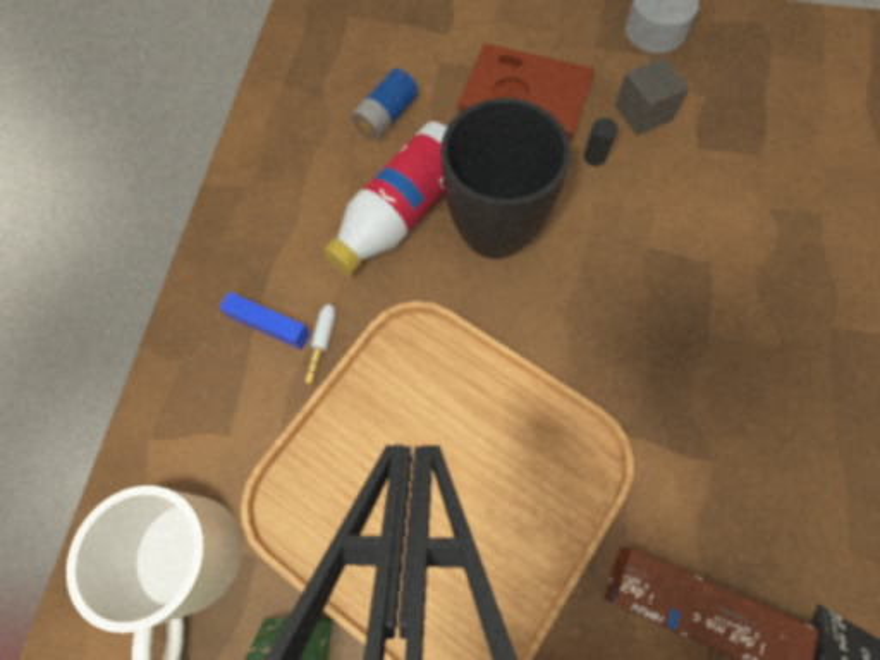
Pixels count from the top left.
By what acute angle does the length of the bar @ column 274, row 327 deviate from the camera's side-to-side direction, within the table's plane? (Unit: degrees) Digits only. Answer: 25
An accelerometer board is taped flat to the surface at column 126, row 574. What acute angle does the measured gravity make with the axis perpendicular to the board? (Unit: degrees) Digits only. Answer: 89
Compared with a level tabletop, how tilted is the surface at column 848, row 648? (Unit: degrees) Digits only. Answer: 38
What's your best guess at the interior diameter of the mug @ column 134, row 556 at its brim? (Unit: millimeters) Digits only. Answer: 72
